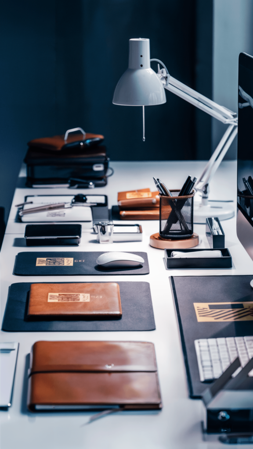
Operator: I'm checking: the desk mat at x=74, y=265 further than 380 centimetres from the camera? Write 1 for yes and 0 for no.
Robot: 0
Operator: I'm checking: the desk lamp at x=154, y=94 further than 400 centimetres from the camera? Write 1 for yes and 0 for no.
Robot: 0
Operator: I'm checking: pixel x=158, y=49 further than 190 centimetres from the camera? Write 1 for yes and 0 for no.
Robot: 1
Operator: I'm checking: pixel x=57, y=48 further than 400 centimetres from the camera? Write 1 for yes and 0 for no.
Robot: 0
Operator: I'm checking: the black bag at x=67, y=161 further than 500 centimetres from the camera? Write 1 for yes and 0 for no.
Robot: 0
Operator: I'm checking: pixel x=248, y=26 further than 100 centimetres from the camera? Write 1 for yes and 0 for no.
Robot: 1
